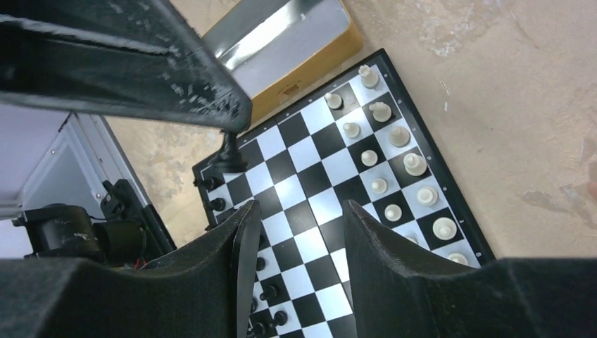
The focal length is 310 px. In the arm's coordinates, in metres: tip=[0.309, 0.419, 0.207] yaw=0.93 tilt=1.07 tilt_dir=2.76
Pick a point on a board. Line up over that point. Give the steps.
Board: pixel (308, 172)
Going straight down, the gripper lands at: (381, 207)
Error right in the image ≈ -0.075 m
Error up in the image ≈ 0.039 m
Image right, in the arm's axes = (cos(yaw), sin(yaw)) = (cos(0.93), sin(0.93)) = (0.598, 0.802)
Image up, in the arm's axes = (-sin(yaw), cos(yaw)) = (-0.802, 0.598)
Move = error right × image right + error up × image up = -0.075 × (0.598, 0.802) + 0.039 × (-0.802, 0.598) = (-0.076, -0.037) m
Goal = tip + move = (0.309, 0.419) + (-0.076, -0.037) = (0.233, 0.382) m
Length of the move = √((-0.076)² + (-0.037)²) = 0.085 m
Lined up already (within 0.02 m)? 0.085 ≥ 0.02, so no
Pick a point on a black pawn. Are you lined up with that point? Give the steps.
Black pawn: pixel (216, 204)
Going straight down, the gripper lands at: (381, 207)
Error right in the image ≈ -0.199 m
Error up in the image ≈ 0.005 m
Image right, in the arm's axes = (cos(yaw), sin(yaw)) = (cos(0.93), sin(0.93)) = (0.598, 0.802)
Image up, in the arm's axes = (-sin(yaw), cos(yaw)) = (-0.802, 0.598)
Move = error right × image right + error up × image up = -0.199 × (0.598, 0.802) + 0.005 × (-0.802, 0.598) = (-0.123, -0.157) m
Goal = tip + move = (0.309, 0.419) + (-0.123, -0.157) = (0.186, 0.262) m
Length of the move = √((-0.123)² + (-0.157)²) = 0.199 m
Lined up (within 0.02 m)? 0.199 ≥ 0.02, so no
